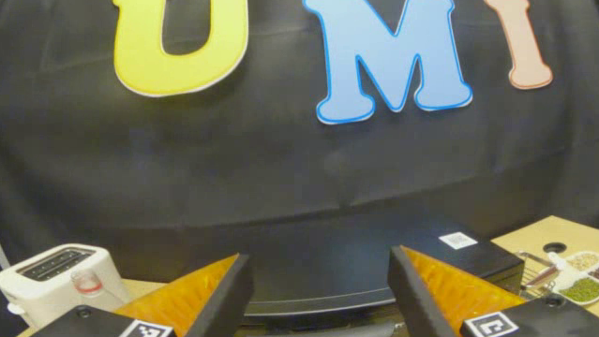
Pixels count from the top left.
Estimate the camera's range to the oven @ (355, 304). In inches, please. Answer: 9.1 inches.
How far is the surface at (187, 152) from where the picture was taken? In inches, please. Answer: 22.4 inches.
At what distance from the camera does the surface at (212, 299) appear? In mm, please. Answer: 110 millimetres.
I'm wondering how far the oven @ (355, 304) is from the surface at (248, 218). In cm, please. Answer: 39.8 centimetres.
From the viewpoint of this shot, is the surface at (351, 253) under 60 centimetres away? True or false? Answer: True.
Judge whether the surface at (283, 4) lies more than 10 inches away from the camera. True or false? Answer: True.
